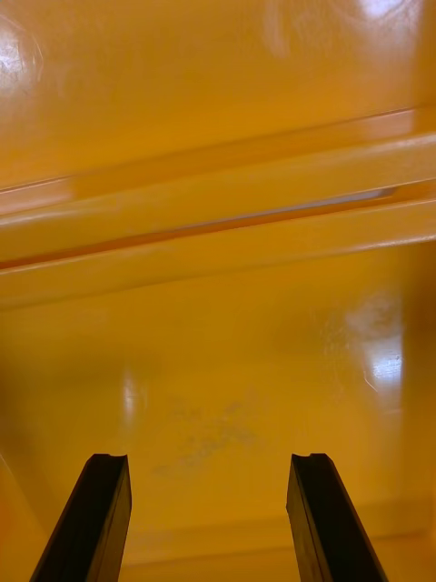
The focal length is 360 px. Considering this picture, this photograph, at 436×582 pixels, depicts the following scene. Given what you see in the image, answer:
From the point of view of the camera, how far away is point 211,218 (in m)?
0.118

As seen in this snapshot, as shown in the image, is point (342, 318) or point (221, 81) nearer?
point (221, 81)

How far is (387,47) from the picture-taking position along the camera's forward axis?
15.5cm

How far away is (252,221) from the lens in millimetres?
119

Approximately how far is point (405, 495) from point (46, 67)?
0.352 m

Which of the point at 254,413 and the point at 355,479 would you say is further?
the point at 355,479

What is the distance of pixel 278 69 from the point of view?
0.157 metres

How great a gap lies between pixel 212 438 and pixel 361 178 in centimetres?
19.2

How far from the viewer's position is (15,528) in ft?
0.828

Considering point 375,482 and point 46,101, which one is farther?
point 375,482

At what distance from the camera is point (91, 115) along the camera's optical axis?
16.2 centimetres

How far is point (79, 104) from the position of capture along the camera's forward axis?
0.161 metres

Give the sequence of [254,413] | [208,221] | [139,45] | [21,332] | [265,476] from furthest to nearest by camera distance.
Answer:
1. [265,476]
2. [254,413]
3. [21,332]
4. [139,45]
5. [208,221]

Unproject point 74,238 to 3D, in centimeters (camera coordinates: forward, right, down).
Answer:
(12.0, -4.6, -1.7)

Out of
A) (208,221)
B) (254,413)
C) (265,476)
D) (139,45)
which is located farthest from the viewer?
(265,476)

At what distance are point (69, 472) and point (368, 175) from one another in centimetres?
26.2

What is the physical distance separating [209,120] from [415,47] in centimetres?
9.5

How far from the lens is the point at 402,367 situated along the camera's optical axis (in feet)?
0.728

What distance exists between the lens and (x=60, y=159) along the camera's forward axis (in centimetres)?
17.0

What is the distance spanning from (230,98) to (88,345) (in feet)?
0.498

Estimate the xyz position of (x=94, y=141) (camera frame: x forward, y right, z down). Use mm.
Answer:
(167, -54, -70)

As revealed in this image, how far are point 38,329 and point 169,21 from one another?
168 millimetres

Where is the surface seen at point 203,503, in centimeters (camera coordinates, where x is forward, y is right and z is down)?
(26.6, -0.5, 15.9)
